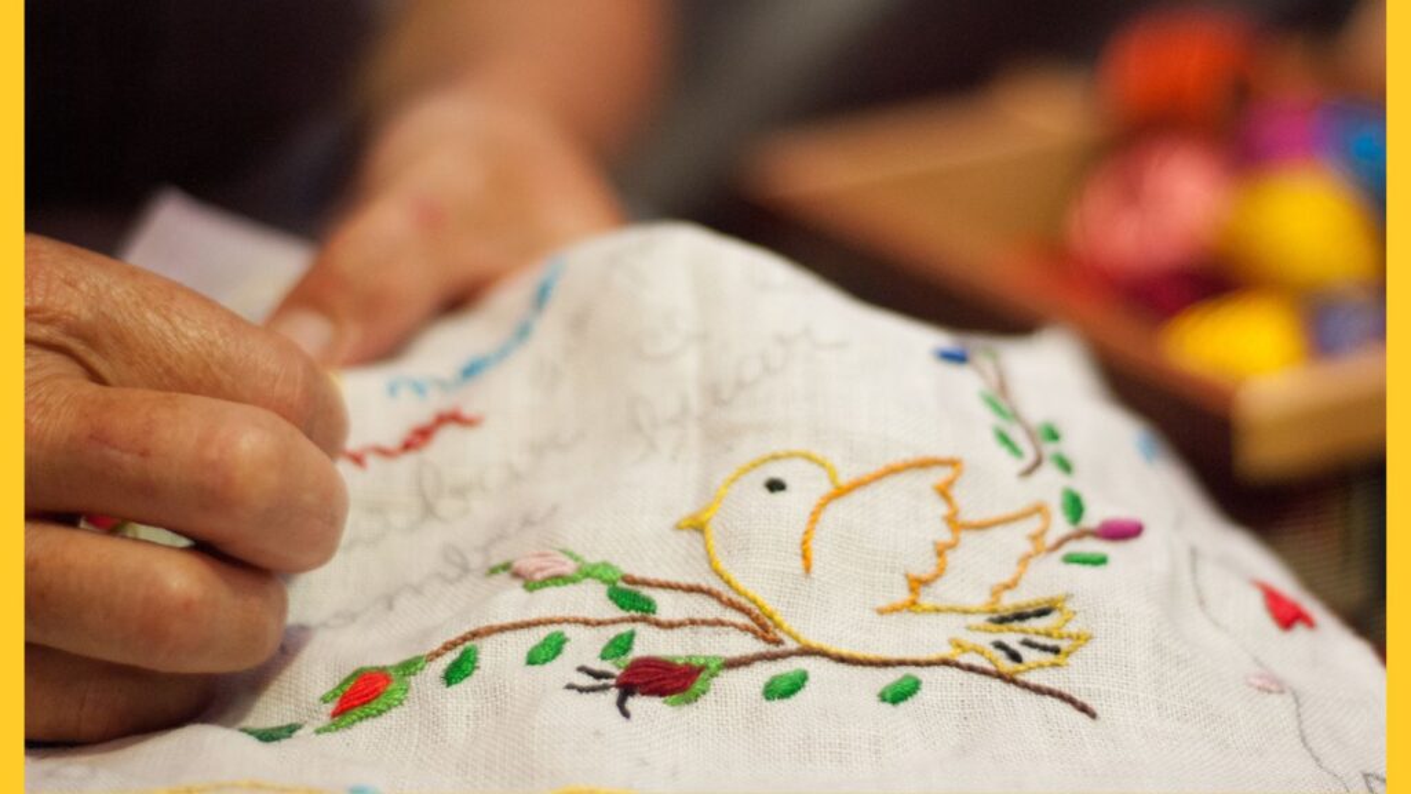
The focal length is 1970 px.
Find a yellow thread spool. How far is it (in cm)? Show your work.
Location: (1238, 335)
Endpoints: (1162, 339), (1302, 330)
Size in pixels = √((1302 − 1162)² + (339 − 330)²) = 140 px
Actual size ≈ 4.0 cm
Distance from the camera = focal length × actual size / size in pixels = 1970 × 4.0 / 140 = 56.3 cm
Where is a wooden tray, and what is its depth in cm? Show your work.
Location: (998, 262)
Endpoints: (783, 131), (1370, 459)
Size in pixels = √((1370 − 783)² + (459 − 131)²) = 672 px
Actual size ≈ 21.9 cm
Distance from the camera = focal length × actual size / size in pixels = 1970 × 21.9 / 672 = 64.2 cm
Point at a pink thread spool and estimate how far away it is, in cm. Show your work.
Location: (1152, 217)
Endpoints: (1107, 279), (1206, 144)
Size in pixels = √((1206 − 1107)² + (279 − 144)²) = 167 px
Actual size ≈ 5.3 cm
Distance from the camera = focal length × actual size / size in pixels = 1970 × 5.3 / 167 = 62.5 cm
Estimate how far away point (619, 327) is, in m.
0.347
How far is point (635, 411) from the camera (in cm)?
33.6
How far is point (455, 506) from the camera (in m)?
0.335
